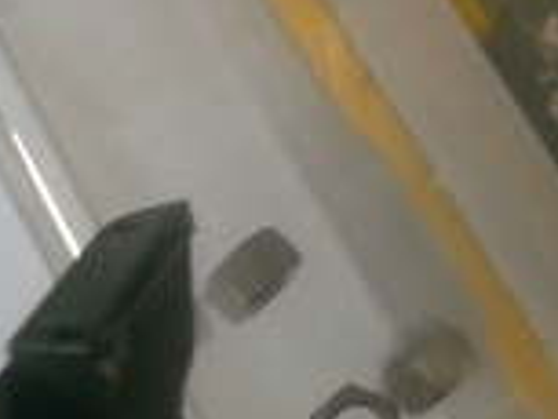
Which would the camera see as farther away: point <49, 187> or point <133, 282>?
point <49, 187>
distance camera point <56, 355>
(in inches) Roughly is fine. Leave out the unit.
3
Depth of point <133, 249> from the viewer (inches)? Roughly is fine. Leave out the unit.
4
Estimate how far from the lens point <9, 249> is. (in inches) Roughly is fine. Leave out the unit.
13
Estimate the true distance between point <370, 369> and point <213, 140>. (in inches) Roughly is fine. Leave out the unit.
4
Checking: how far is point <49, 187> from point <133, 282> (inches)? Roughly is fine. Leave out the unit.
2
